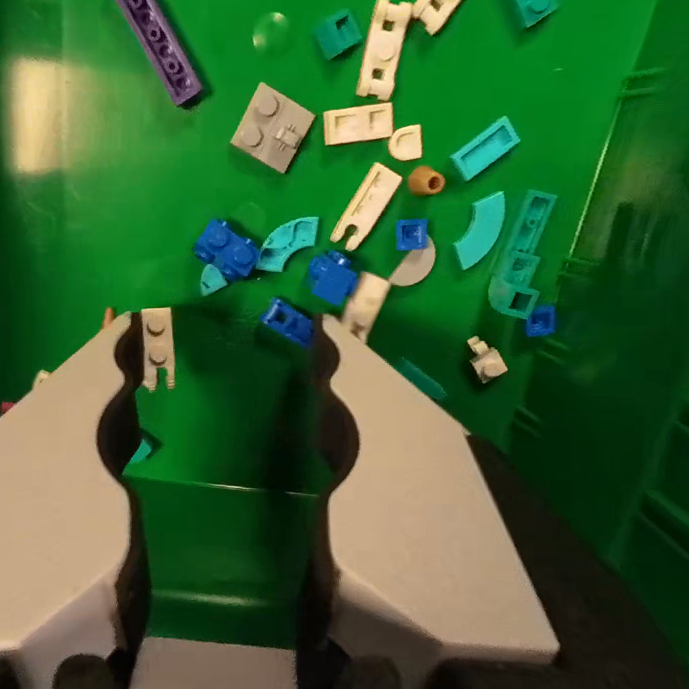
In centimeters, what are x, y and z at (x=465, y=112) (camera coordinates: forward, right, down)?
(15.6, 2.8, -5.9)

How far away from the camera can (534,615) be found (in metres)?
0.070

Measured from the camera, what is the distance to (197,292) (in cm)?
15.6

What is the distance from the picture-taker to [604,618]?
2.82 inches

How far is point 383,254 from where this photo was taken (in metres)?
0.163

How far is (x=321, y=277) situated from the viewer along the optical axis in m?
0.145

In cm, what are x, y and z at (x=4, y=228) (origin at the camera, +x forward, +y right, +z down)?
(13.9, -9.5, -3.2)

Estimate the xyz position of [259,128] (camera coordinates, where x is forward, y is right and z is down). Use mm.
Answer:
(142, -24, -54)

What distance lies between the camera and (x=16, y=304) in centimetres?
14.6

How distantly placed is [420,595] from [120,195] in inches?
4.91

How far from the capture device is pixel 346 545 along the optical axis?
7.4 cm

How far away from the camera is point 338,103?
0.487 feet

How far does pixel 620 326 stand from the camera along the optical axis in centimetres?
15.4
